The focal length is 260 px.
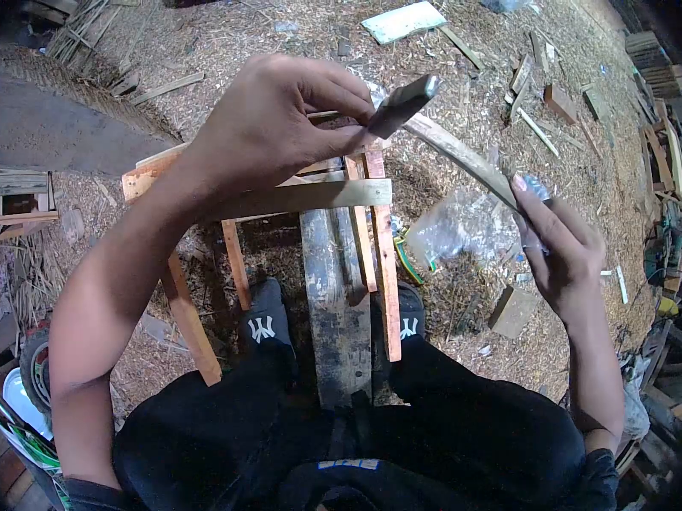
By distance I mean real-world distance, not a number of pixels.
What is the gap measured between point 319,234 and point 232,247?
0.495ft

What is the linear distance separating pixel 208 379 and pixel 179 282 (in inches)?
4.49

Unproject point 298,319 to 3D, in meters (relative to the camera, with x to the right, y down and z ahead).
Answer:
(-0.090, 0.136, 0.545)

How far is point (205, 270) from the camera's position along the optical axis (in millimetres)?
510

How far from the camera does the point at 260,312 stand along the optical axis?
0.499m

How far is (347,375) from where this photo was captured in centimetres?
50.0

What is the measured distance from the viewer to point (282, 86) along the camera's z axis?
0.387ft

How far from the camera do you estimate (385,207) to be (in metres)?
0.221

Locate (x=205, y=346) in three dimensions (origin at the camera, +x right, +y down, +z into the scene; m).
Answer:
(-0.148, 0.100, 0.247)

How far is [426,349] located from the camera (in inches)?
16.92

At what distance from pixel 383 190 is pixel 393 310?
11.7cm

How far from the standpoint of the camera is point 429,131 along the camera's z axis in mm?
144

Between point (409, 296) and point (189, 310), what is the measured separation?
1.362ft

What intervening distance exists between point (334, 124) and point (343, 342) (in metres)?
0.405

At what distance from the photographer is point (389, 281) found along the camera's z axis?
0.798 feet

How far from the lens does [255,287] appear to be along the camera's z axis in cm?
52.4

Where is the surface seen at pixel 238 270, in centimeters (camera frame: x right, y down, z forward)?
(-17.0, 2.5, 41.2)

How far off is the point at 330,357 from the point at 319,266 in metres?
0.186
